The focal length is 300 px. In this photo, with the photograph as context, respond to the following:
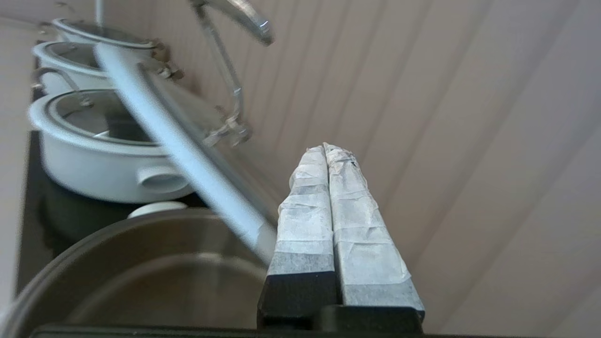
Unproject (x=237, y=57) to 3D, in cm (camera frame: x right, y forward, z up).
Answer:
(-16.7, 76.9, 29.7)

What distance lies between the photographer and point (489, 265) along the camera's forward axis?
0.342m

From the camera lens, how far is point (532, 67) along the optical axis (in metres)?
0.296

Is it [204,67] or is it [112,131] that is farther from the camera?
[204,67]

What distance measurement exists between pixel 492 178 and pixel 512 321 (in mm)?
159

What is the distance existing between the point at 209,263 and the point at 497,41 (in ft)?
1.469

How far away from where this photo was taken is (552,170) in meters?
0.288

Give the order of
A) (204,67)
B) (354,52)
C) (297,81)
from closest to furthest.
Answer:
(354,52) < (297,81) < (204,67)

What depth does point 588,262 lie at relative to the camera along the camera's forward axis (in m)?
0.272

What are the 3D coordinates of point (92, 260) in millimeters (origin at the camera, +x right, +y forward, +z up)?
(-227, 320, -96)

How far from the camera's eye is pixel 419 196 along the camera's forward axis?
0.412 m

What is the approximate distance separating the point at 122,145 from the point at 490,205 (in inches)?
21.88

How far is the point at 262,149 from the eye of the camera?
725 mm

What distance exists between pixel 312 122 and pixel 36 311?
0.462 meters

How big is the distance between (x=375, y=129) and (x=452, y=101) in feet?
0.399

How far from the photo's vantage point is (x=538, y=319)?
0.998 ft

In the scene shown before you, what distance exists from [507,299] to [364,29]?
406mm

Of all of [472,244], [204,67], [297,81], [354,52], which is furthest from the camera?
[204,67]

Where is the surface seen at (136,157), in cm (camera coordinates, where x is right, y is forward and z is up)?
(-28.0, 50.3, 2.4)

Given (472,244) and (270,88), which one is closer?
(472,244)

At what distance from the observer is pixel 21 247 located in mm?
406

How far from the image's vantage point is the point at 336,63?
506 millimetres

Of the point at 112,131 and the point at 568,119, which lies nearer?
the point at 568,119
